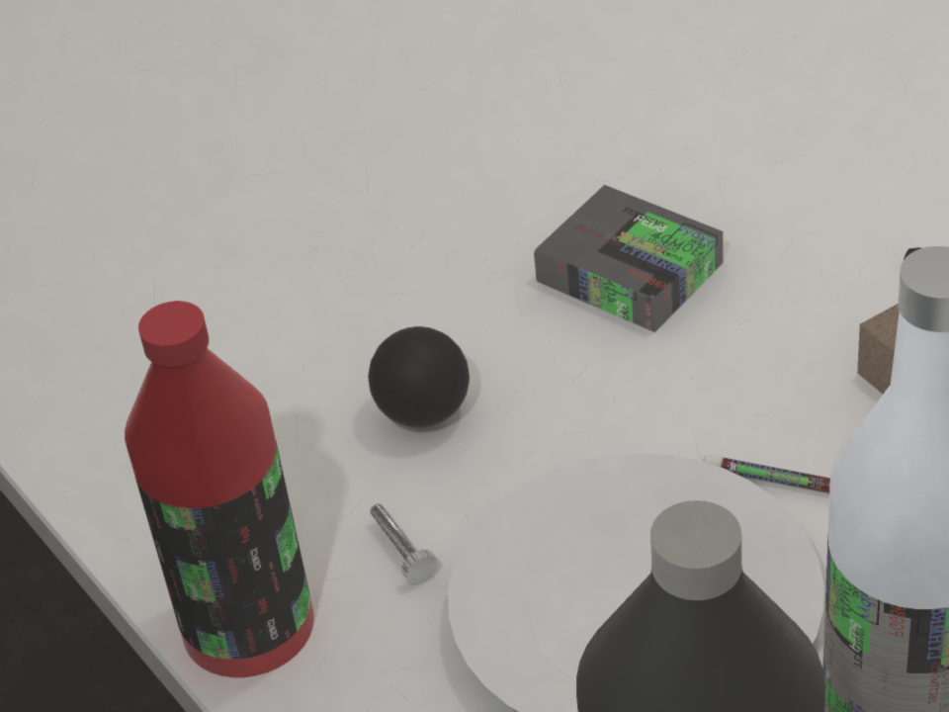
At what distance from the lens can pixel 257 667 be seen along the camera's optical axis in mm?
1052

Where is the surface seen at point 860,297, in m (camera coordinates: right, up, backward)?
(0.227, 0.035, -1.223)

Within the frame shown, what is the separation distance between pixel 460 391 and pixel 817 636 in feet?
0.79

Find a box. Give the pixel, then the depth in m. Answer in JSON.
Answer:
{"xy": [629, 257], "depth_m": 1.227}

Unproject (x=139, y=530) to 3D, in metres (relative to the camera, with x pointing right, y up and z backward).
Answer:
(-0.183, -0.095, -1.137)

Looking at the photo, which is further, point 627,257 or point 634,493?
point 627,257

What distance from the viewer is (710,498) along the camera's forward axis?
1098mm

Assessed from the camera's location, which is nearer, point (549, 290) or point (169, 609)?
point (169, 609)

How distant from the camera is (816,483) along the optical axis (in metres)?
1.11

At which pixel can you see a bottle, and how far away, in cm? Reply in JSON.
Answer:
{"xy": [216, 501], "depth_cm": 96.9}

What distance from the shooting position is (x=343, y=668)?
3.460 feet

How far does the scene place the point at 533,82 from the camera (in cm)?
140.8

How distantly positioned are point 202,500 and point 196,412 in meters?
0.05

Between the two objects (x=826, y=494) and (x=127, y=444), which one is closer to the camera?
(x=127, y=444)

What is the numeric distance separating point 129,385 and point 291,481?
0.436ft

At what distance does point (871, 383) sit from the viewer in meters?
1.17

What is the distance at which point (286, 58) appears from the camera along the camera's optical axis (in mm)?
1455

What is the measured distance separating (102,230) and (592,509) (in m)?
0.41

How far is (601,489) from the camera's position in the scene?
111.0 centimetres
